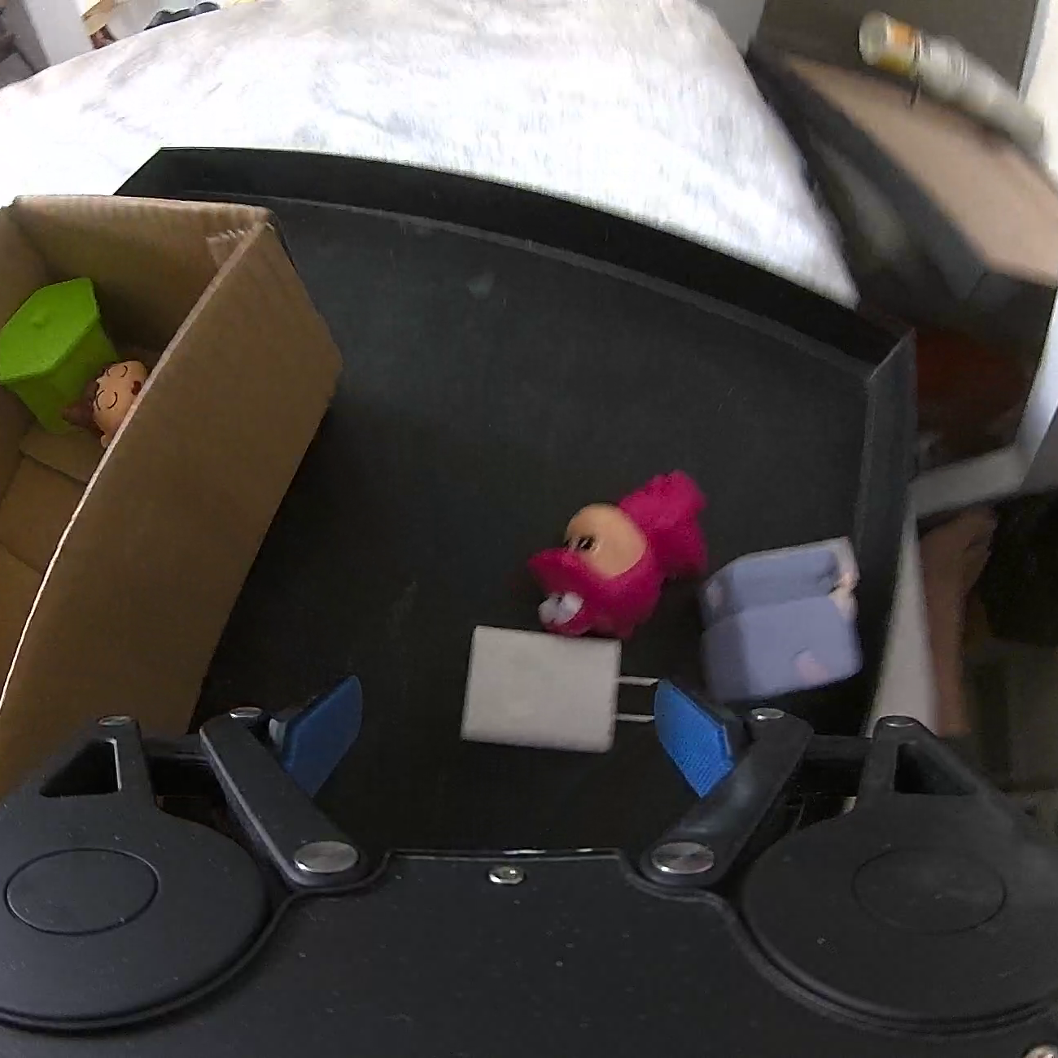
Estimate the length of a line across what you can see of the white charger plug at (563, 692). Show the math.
Physical size ≈ 5.0 cm
Edge pixels: (467, 682), (617, 698)
Size in the image = √((617 − 467)² + (698 − 682)²) = 151 px
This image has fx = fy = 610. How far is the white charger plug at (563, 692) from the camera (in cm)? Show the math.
Depth = focal length × physical size ÷ size in the image = 610 × 5.0 ÷ 151 = 20.2 cm
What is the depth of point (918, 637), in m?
0.206
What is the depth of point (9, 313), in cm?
17.2
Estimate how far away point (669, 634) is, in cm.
20.9
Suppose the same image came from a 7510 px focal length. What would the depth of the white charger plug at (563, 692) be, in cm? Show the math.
Depth = focal length × physical size ÷ size in the image = 7510 × 5.0 ÷ 151 = 248.7 cm
